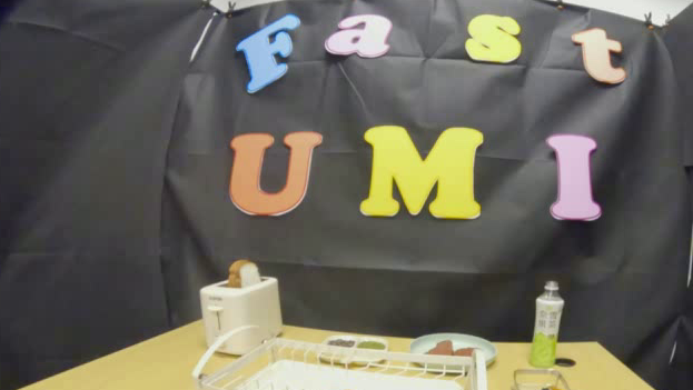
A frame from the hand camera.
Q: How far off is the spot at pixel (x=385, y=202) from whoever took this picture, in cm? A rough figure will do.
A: 106 centimetres
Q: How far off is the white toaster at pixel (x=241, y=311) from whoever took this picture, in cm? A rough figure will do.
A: 72 centimetres
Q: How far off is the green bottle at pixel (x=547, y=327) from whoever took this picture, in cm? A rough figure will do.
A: 62 centimetres
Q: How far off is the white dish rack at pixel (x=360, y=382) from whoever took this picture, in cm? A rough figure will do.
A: 56 centimetres
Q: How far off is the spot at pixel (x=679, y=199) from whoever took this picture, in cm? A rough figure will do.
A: 78 centimetres
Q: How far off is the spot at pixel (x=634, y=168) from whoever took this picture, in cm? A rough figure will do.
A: 86 centimetres
